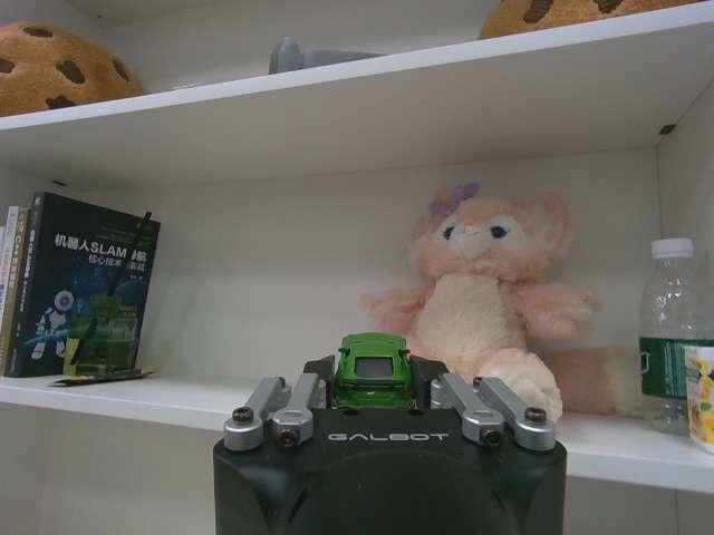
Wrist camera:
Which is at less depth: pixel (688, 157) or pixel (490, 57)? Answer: pixel (490, 57)
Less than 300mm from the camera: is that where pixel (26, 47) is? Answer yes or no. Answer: no
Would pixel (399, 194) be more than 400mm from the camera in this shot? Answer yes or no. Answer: yes
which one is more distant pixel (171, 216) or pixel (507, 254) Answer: pixel (171, 216)
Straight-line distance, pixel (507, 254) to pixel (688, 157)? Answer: about 212mm
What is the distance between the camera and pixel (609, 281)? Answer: about 539mm
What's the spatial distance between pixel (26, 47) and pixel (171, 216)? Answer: about 317mm
